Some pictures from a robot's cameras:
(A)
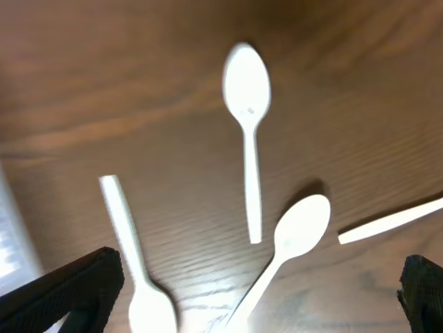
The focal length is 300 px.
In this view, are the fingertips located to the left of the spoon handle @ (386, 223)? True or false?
true
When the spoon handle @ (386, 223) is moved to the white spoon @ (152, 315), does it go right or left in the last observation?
left
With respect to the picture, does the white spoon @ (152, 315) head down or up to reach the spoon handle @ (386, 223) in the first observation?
up
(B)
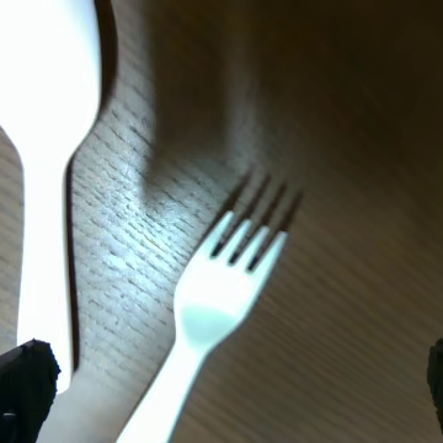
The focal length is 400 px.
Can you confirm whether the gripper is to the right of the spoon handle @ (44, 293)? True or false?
true
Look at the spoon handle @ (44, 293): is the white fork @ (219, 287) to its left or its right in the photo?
right
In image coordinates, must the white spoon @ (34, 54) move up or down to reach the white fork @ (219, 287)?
down
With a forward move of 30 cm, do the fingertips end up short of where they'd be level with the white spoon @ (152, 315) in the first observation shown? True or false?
false
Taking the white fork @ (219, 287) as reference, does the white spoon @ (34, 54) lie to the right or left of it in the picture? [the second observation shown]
left
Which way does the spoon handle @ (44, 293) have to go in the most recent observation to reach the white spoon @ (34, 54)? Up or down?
up
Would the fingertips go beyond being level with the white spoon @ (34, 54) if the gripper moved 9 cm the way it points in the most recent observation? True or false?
true
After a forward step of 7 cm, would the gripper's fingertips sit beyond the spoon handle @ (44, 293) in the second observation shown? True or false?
true
